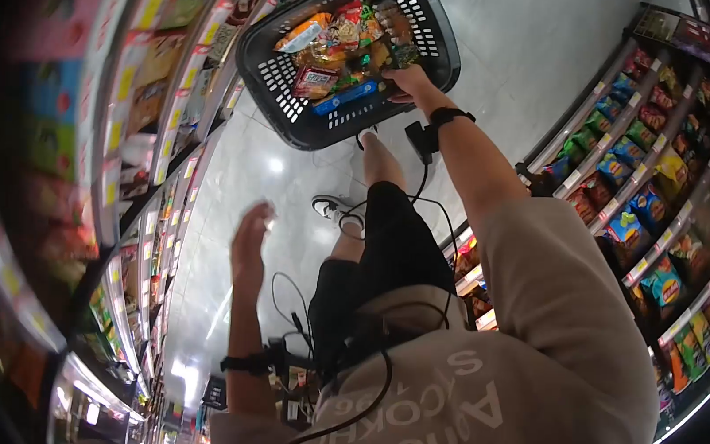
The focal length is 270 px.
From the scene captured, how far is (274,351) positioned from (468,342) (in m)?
0.341

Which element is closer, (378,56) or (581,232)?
(581,232)

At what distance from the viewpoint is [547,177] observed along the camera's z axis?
1.102 metres

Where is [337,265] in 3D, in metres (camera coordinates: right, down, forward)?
(-0.050, 0.121, 0.759)

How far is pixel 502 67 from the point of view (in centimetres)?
95.1

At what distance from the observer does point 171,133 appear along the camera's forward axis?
485 mm

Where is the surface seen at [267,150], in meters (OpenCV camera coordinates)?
(-0.400, -0.320, 1.169)

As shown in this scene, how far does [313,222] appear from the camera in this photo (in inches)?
54.01

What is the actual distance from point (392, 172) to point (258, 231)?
0.502 metres

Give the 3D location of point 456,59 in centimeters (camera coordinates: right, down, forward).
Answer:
(25.3, -41.6, 57.1)

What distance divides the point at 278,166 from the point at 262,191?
0.167m

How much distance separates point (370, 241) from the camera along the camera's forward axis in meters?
0.624

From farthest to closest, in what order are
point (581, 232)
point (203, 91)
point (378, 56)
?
point (203, 91), point (378, 56), point (581, 232)

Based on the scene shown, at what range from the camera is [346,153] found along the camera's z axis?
116.9cm

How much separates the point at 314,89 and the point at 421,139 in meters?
0.506

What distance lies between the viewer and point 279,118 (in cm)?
66.5

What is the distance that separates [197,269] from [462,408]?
74.65 inches

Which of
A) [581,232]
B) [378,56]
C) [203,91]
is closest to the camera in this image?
[581,232]

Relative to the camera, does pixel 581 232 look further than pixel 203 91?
No

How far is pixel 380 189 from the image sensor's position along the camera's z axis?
0.678m

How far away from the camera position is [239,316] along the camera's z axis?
0.377 meters

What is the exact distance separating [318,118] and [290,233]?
2.626ft
